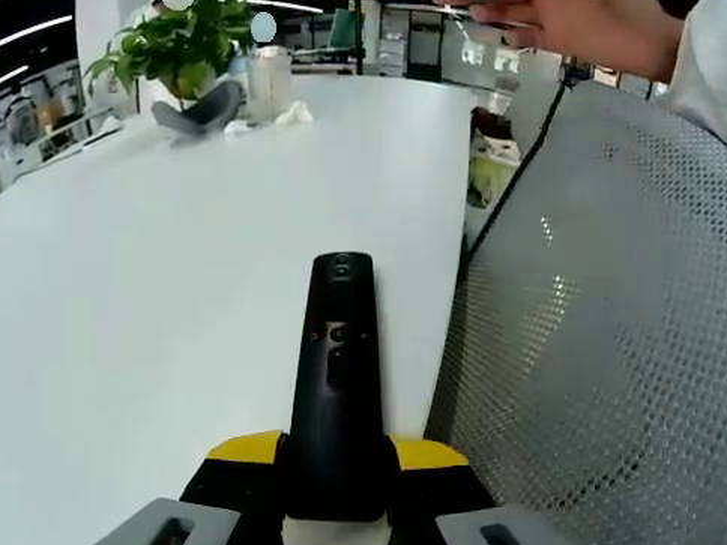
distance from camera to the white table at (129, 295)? Close to 18.2 centimeters.
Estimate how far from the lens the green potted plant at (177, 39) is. 37.4 centimeters from the camera.
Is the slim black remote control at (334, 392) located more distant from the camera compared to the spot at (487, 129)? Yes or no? no
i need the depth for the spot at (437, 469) The spot at (437, 469) sits about 7.9 centimeters away.
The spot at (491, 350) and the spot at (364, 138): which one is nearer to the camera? The spot at (491, 350) sits closer.
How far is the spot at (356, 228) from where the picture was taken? Roughly 25.1 centimeters from the viewpoint.
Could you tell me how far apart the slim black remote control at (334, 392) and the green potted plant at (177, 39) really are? Roughly 61.3 centimeters.
